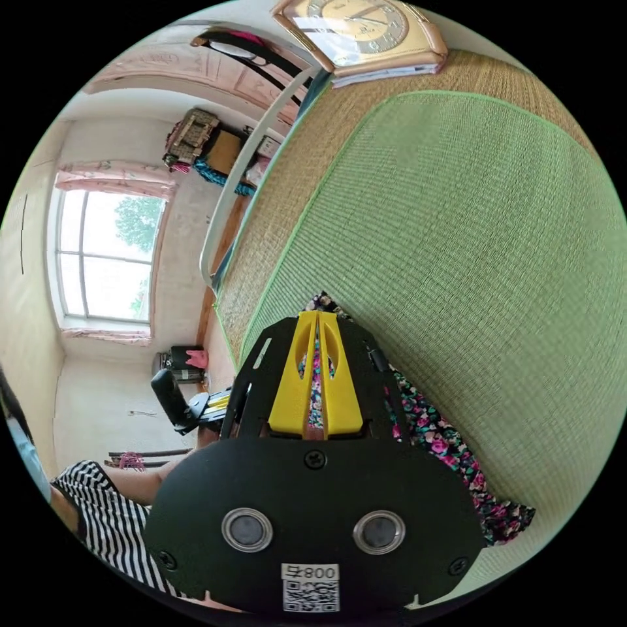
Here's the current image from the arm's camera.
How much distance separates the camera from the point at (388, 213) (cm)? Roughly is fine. 20 centimetres
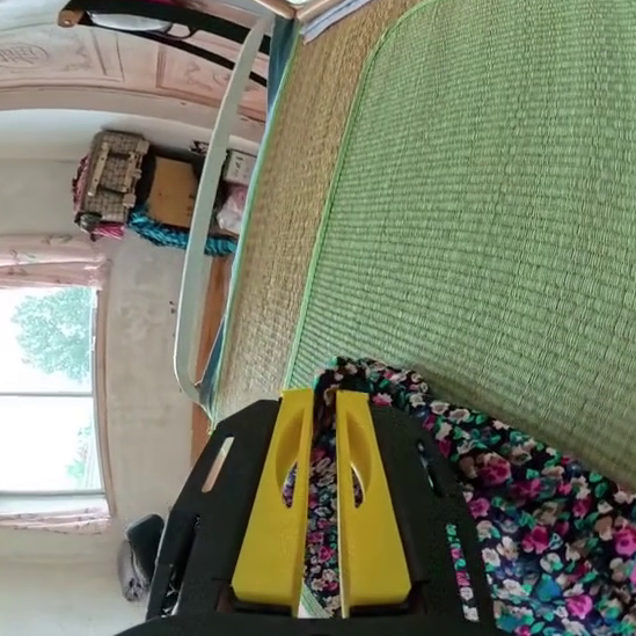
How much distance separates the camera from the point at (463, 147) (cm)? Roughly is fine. 24 centimetres
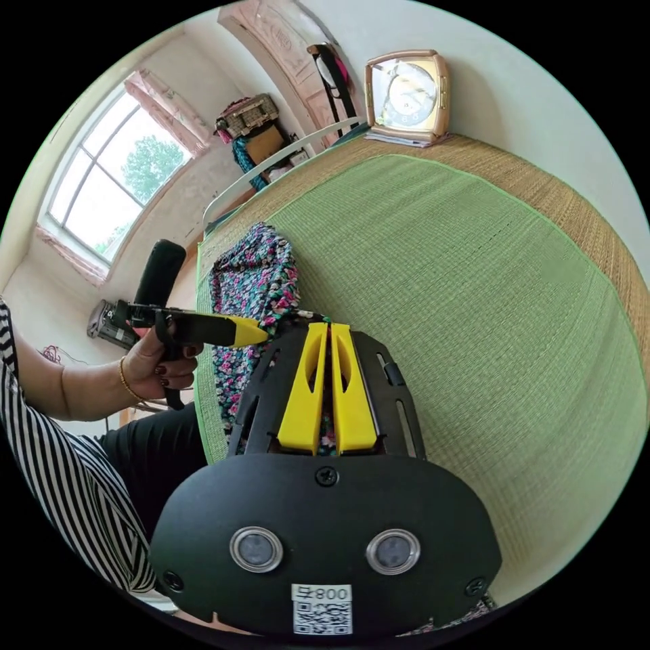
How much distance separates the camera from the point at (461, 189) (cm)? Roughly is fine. 27 centimetres
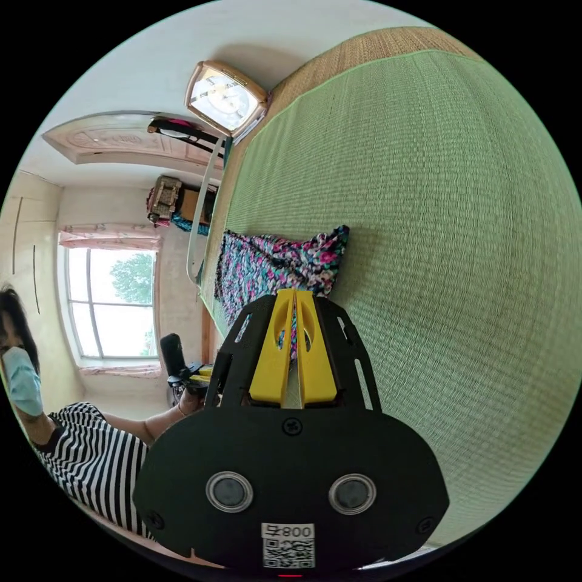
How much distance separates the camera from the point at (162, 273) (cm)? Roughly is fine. 244 centimetres
